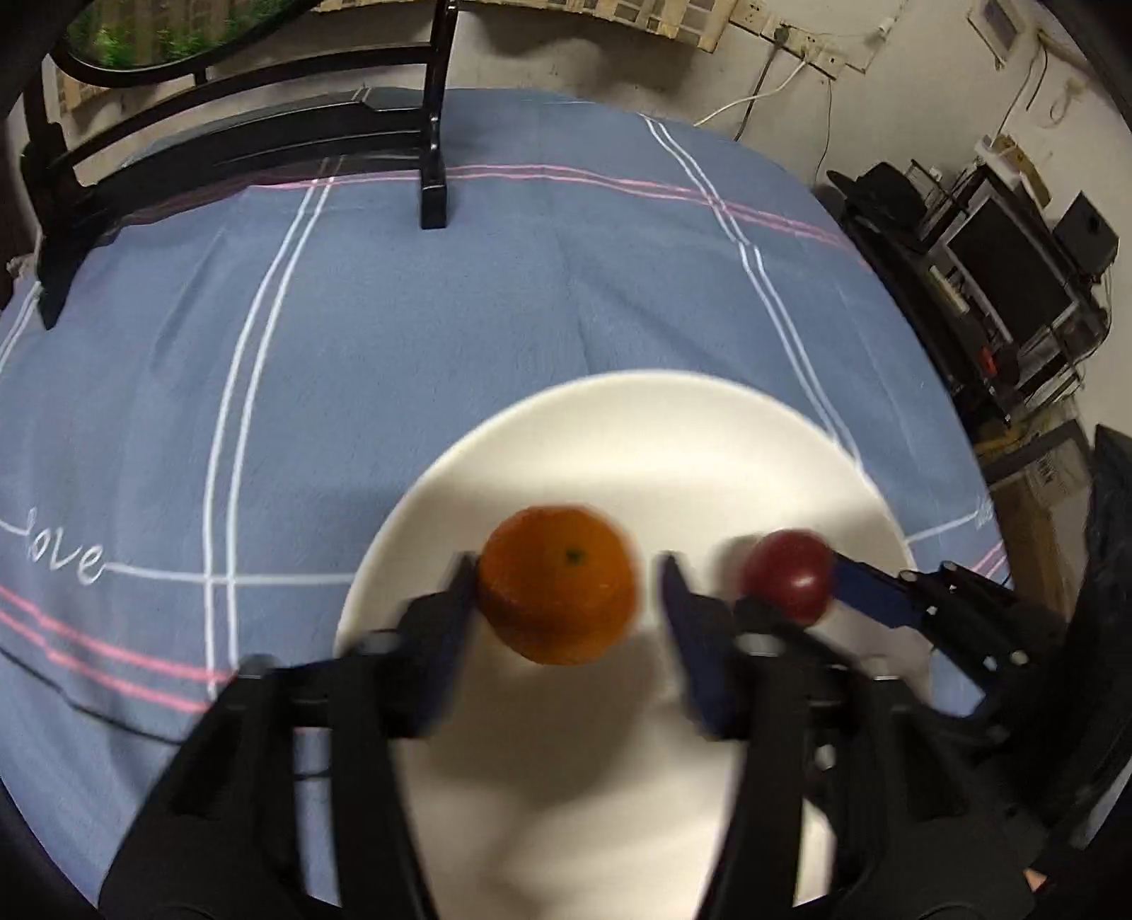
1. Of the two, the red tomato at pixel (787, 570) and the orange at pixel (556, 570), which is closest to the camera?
The orange
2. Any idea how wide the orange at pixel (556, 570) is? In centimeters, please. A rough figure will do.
~4 cm
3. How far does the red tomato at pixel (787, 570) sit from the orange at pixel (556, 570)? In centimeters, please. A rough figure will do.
~9 cm
